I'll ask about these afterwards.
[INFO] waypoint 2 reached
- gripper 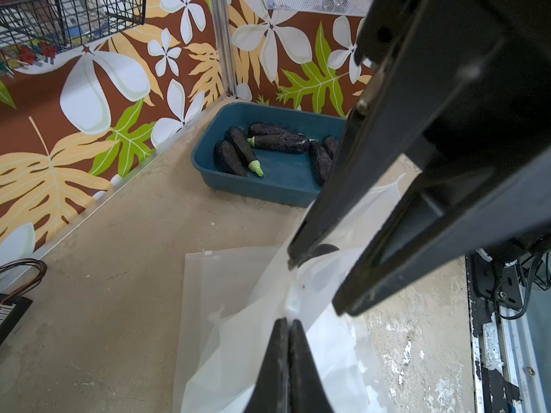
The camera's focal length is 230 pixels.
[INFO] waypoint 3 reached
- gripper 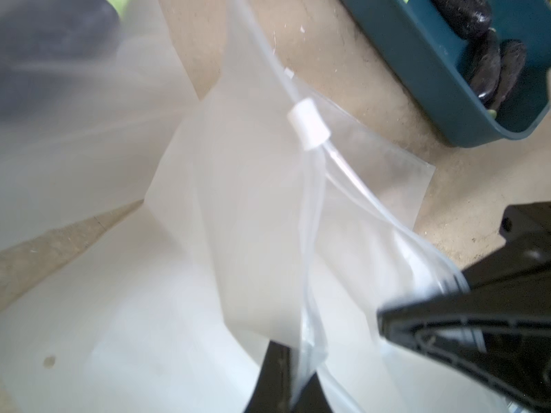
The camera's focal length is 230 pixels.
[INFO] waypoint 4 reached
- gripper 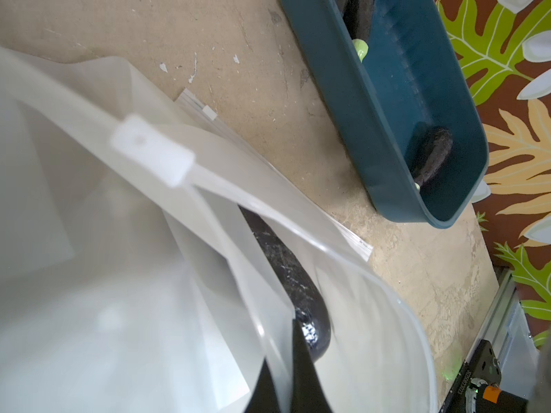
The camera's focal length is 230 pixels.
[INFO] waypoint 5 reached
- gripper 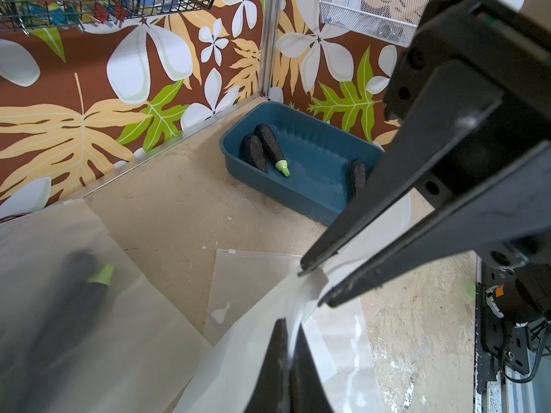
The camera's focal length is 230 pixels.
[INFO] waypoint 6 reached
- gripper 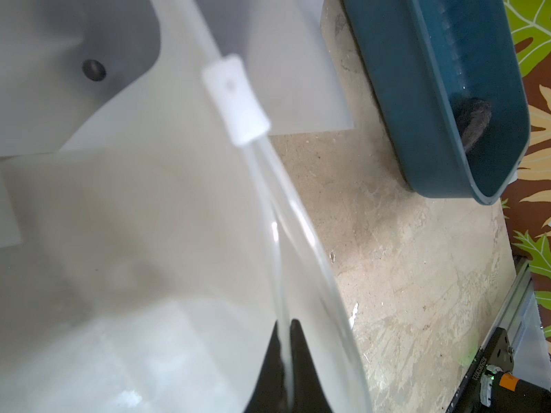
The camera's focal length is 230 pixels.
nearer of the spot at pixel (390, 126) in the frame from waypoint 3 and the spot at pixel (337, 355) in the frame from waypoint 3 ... the spot at pixel (337, 355) in the frame from waypoint 3
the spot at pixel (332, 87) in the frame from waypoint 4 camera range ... 0.26 meters
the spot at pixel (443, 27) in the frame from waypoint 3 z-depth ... 0.35 meters
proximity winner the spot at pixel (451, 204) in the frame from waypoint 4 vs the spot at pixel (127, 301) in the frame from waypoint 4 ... the spot at pixel (127, 301) in the frame from waypoint 4
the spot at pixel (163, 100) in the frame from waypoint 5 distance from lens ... 0.53 meters
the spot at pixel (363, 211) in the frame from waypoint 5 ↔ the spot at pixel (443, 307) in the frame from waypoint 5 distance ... 0.47 meters
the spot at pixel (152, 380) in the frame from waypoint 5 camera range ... 0.30 meters
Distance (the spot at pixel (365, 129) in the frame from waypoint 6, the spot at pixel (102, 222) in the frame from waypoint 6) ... 0.24 meters
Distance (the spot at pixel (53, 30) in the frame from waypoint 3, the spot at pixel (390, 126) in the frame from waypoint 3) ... 0.37 meters
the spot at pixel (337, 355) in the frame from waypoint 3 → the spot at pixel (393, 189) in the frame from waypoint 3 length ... 0.20 meters
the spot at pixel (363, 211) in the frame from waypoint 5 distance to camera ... 0.08 meters
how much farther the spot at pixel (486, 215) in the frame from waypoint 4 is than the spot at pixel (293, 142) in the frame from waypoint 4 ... 0.24 meters
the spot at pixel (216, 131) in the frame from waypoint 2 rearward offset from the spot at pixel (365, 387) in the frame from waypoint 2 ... 0.25 meters
